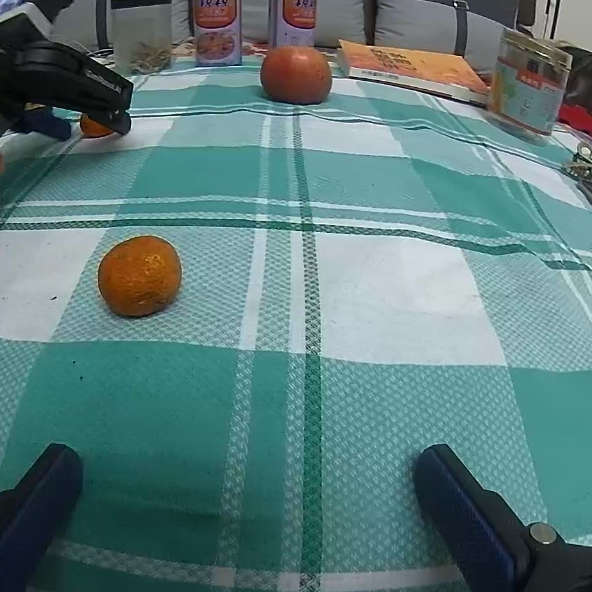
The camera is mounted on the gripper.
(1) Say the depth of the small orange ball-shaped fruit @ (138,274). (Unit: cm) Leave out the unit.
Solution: 13.3
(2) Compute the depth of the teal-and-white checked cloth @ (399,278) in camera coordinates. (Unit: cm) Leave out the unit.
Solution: 16.1
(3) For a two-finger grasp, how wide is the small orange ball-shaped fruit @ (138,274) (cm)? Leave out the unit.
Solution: 3.1
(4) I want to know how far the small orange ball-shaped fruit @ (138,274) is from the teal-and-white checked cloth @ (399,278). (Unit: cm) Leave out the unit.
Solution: 10.7
